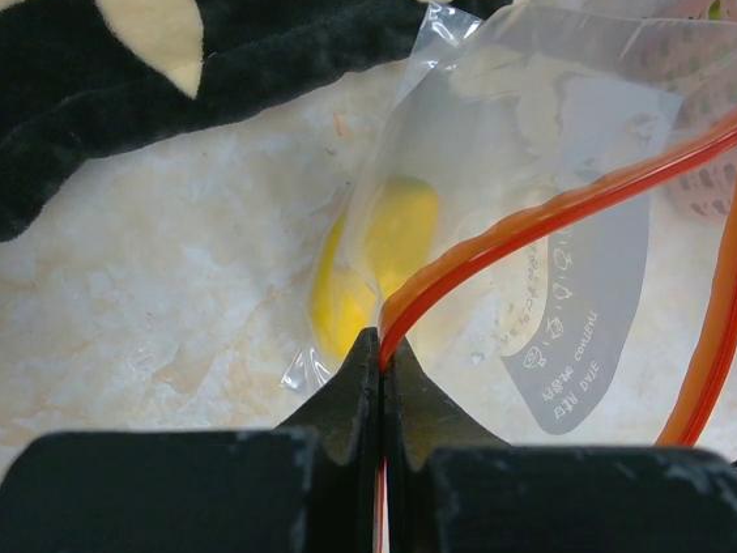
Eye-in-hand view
What's the distance from my viewpoint to the surface at (x=380, y=158)? Use inches. Roughly is fine.

14 inches

Which lies at a shorter distance from the camera: the surface at (x=135, y=167) or the surface at (x=226, y=29)?

the surface at (x=226, y=29)

What's the 3D distance the surface at (x=135, y=167) to the surface at (x=566, y=322)? Use inches. Roughly is fine.

13 inches

